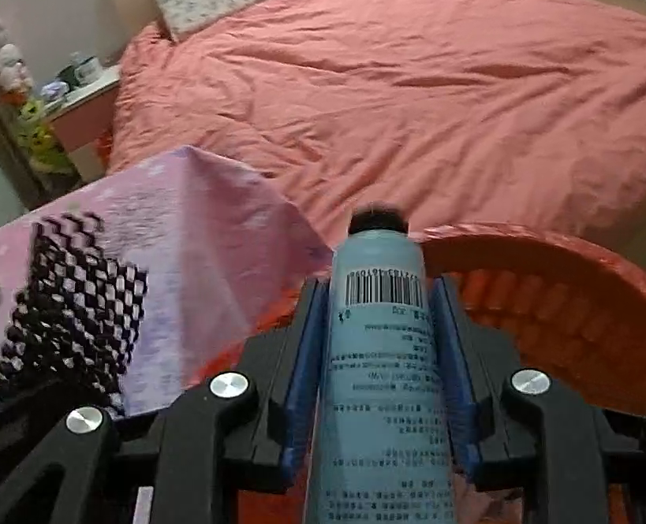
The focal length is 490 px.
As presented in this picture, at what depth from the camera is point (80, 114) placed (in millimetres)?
1937

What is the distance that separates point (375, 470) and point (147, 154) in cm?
122.2

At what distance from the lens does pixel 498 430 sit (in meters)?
0.07

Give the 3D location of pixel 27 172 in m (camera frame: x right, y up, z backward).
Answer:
(-1.645, 0.409, -2.304)

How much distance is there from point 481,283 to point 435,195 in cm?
40.0

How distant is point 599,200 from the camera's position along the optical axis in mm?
623

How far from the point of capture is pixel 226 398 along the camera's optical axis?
0.252 ft

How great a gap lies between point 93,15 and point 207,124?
4.650 feet

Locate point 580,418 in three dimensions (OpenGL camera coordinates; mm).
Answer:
(37, -25, -64)

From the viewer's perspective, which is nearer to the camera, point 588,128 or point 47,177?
point 588,128

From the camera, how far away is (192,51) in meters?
1.67

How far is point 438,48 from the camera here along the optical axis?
1.12 meters

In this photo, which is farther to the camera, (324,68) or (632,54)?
(324,68)

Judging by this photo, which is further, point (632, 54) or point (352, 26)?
point (352, 26)

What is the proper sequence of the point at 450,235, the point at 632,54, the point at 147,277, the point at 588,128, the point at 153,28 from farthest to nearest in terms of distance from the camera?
the point at 153,28
the point at 632,54
the point at 588,128
the point at 147,277
the point at 450,235

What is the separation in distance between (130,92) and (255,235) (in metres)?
1.30

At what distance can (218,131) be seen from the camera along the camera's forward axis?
3.633 feet

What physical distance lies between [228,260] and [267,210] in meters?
0.14

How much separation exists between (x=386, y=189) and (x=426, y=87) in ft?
1.20

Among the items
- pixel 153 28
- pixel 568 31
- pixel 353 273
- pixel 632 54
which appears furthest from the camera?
pixel 153 28

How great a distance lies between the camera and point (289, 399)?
0.264ft

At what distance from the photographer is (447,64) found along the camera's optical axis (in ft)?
3.37

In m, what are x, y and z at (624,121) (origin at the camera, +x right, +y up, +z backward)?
(0.513, 0.224, -0.692)
